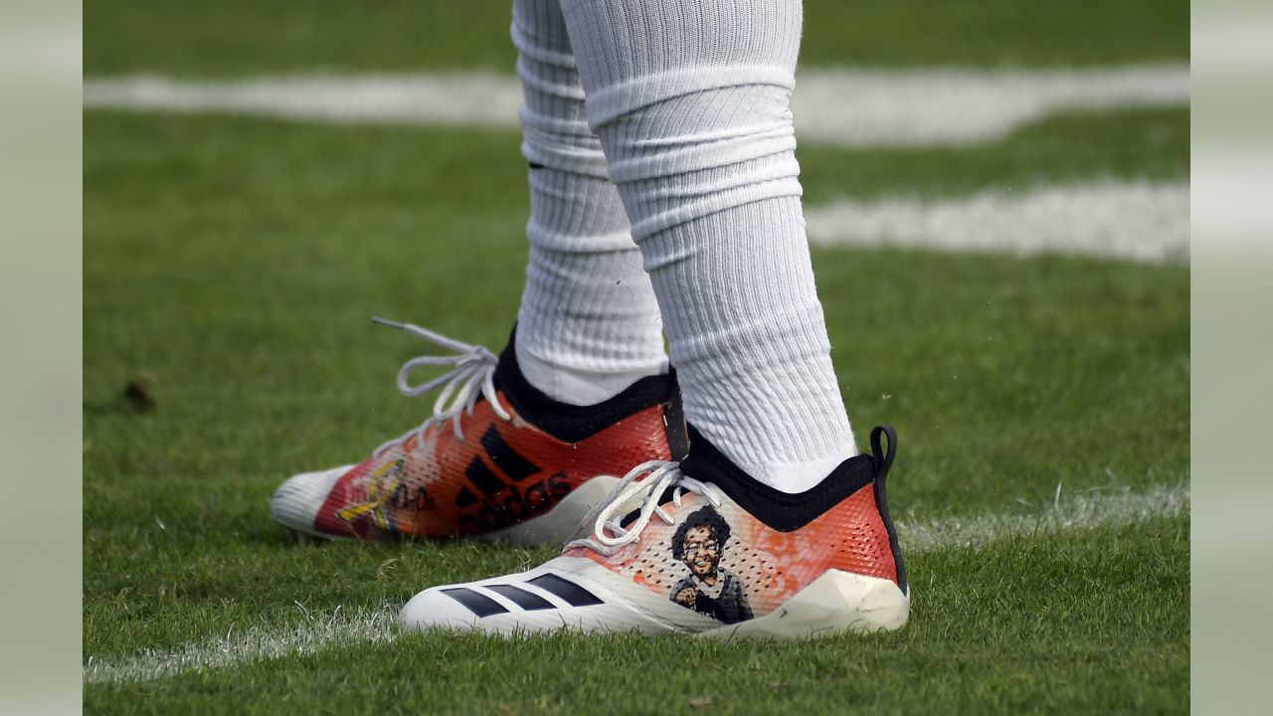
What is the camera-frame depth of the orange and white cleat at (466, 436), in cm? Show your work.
Edge pixels: (272, 517), (674, 379)
True span across the view ~ 26.6 cm
Apparent span = sqrt((674 - 272)**2 + (517 - 379)**2) = 425 px
Focal length ~ 14930 px
Depth = focal length * true span / apparent span = 14930 * 26.6 / 425 = 934.4 cm
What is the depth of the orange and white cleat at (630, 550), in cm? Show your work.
Edge pixels: (400, 611), (909, 604)
True span across the view ~ 30.9 cm
Apparent span = sqrt((909 - 400)**2 + (611 - 604)**2) = 509 px
Depth = focal length * true span / apparent span = 14930 * 30.9 / 509 = 906.4 cm
